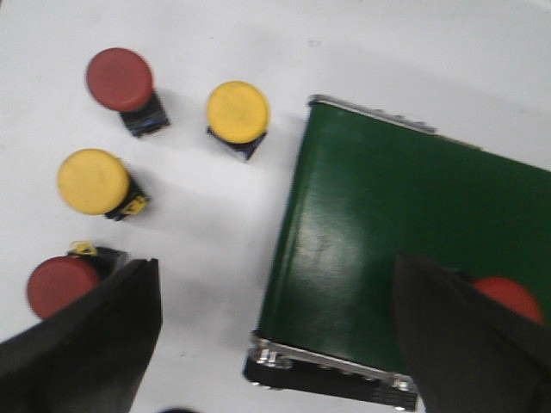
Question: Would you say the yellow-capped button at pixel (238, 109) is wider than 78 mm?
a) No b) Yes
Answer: a

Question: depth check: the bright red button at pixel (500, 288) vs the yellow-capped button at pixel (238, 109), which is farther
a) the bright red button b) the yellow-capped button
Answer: b

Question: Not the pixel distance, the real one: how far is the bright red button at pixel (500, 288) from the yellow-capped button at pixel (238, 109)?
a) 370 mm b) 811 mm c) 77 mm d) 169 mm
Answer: d

